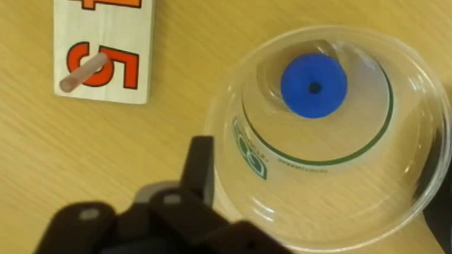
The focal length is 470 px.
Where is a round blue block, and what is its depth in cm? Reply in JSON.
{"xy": [313, 80], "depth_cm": 26.9}
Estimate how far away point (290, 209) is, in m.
0.31
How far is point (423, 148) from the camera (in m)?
0.29
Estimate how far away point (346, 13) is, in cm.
27.3
